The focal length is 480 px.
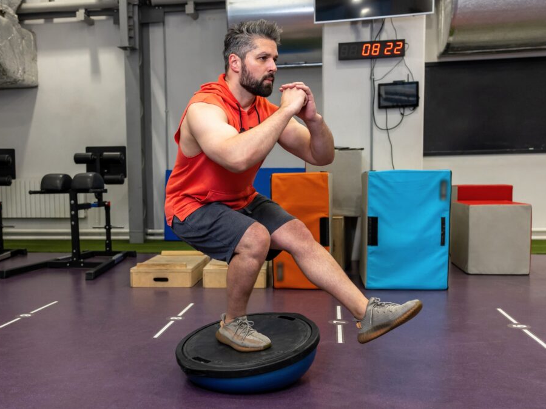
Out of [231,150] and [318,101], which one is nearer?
[231,150]

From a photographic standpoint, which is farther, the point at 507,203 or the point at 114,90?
the point at 114,90

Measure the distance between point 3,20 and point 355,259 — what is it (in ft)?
17.2

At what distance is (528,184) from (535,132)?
2.17 feet

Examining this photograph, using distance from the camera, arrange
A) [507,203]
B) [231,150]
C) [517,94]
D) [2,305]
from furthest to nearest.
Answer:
[517,94], [507,203], [2,305], [231,150]

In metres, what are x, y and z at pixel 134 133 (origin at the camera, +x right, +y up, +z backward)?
(-1.83, 0.94, -6.25)

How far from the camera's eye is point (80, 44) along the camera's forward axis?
21.9 ft

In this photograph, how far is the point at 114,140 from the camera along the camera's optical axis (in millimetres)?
6714

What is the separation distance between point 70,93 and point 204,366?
585cm

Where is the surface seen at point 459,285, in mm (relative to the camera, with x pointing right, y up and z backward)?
(1512, -657, -4030)

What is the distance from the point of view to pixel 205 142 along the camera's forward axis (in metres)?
1.86

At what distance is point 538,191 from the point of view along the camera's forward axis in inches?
253

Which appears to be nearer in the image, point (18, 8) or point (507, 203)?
point (507, 203)

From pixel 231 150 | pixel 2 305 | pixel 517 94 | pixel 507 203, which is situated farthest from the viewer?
pixel 517 94

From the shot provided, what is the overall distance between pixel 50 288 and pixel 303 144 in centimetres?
281

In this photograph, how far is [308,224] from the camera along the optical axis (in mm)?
3845

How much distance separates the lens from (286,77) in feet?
21.3

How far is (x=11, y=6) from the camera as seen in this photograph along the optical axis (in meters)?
6.24

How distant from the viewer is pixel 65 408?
1.88m

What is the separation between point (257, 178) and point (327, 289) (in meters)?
4.44

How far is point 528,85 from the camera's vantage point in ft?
20.4

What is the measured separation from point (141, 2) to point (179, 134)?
5.15 m

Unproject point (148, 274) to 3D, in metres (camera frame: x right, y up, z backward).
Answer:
(-1.06, -0.59, -4.01)
